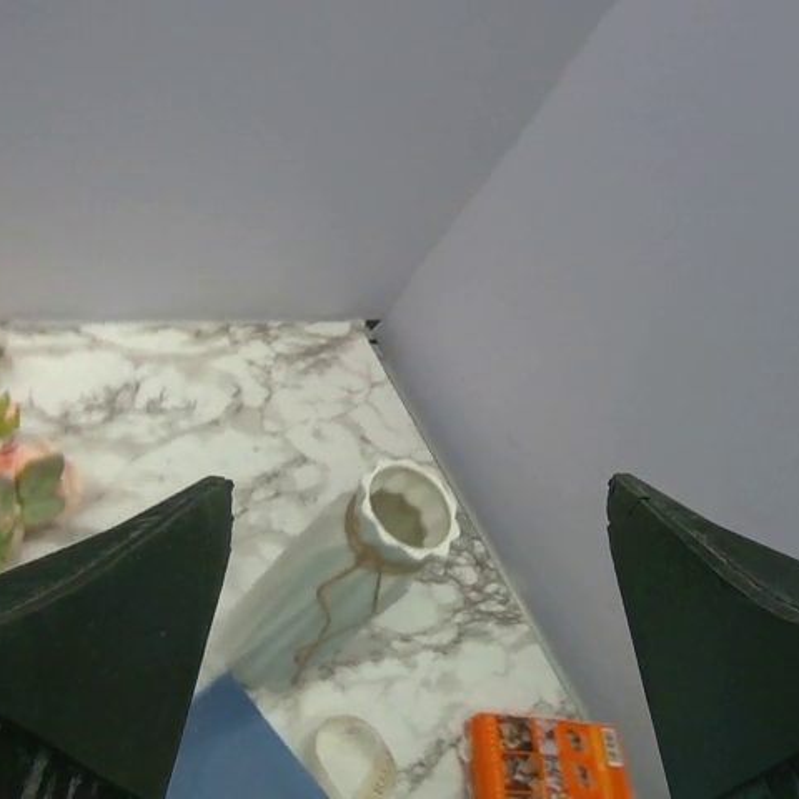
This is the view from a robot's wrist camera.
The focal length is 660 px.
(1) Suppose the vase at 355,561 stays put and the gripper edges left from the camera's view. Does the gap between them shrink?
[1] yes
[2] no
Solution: [1]
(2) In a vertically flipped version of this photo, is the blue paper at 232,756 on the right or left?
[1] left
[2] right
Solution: [1]
